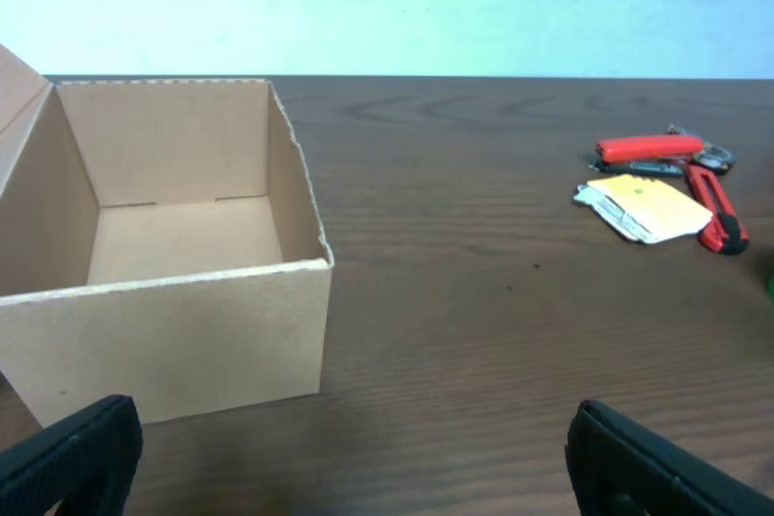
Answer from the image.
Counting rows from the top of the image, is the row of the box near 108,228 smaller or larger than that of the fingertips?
The row number is smaller for the box near 108,228.

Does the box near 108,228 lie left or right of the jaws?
Should be left.

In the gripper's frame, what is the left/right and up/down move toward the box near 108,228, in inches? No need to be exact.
You'd move 7 in left and 2 in down.

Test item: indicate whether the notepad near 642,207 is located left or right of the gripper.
Right, that's it.

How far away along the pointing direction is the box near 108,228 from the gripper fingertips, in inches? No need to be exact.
Approx. 10 in.

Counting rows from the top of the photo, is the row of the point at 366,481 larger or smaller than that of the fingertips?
The row number is larger for the point at 366,481.

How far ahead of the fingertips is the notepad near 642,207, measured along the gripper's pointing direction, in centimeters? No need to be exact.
Roughly 31 cm.

